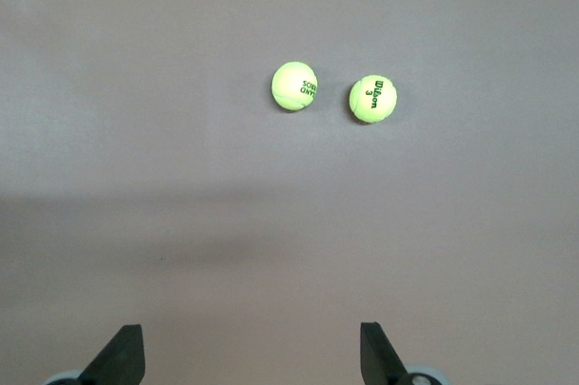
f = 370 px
The distance from the gripper fingertips to the yellow-green tennis ball seen at (372, 100) is what (centimetres)?
It measures 44.1cm.
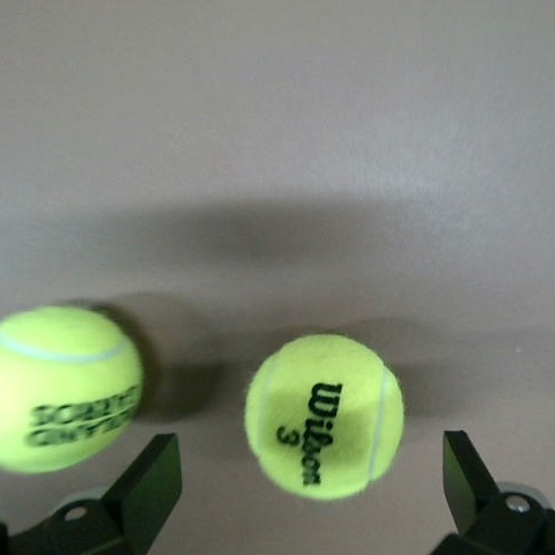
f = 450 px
The distance from the gripper fingertips to the yellow-green tennis ball seen at (54, 372) is what (centimetres)?
It measures 10.7cm.
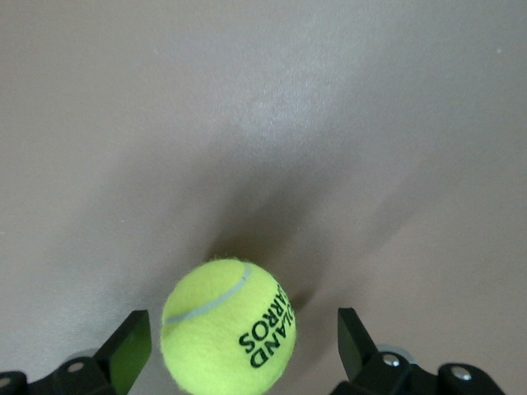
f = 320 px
The distance from the gripper fingertips to the yellow-green tennis ball seen at (229, 328) is what (centimetres)?
It measures 2.0cm.
